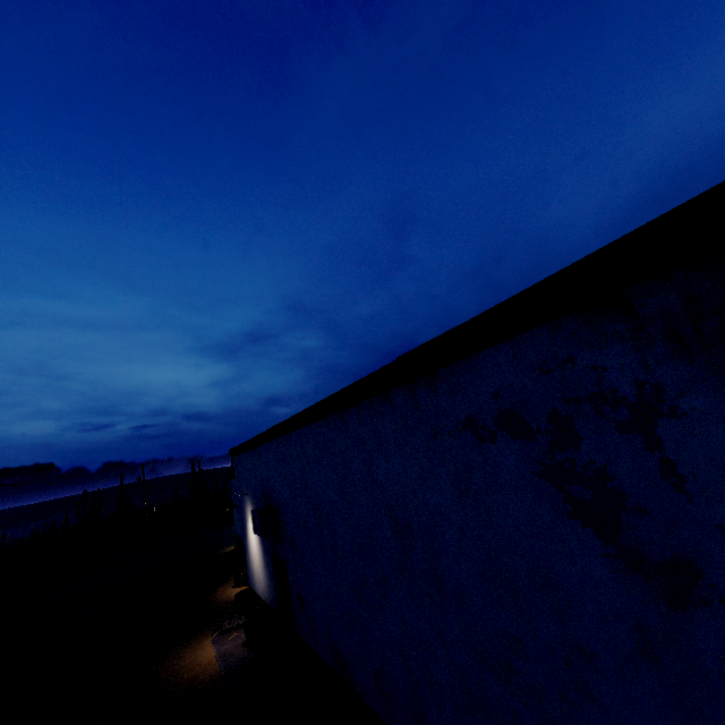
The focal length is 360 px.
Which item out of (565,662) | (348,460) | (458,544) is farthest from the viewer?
(348,460)

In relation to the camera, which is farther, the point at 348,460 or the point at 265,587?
the point at 265,587

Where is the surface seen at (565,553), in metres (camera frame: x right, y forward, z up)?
(1.38, 2.47, -1.30)

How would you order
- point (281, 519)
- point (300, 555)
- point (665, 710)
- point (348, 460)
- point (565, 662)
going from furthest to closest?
point (281, 519) → point (300, 555) → point (348, 460) → point (565, 662) → point (665, 710)

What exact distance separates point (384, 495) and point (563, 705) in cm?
230

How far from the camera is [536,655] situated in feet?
8.91

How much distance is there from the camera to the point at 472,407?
309cm

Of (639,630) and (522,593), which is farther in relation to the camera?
(522,593)

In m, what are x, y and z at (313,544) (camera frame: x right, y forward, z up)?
(-0.88, 6.49, -3.26)

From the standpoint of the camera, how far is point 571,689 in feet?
8.19

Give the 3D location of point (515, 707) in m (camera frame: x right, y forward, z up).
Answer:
(1.23, 2.91, -2.77)

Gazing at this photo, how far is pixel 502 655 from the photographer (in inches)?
118

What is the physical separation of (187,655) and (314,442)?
26.3 ft

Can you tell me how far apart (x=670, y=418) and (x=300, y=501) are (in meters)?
6.18

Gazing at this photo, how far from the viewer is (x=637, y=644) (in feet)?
6.98

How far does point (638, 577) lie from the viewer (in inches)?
82.7

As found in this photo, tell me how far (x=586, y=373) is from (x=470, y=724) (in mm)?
3483

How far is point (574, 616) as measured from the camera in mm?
2441

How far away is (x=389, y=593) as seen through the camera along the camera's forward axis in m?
4.42

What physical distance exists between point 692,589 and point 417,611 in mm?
2801

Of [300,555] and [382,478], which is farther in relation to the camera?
[300,555]

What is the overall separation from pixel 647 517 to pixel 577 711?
1575 millimetres

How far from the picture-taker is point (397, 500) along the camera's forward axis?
163 inches
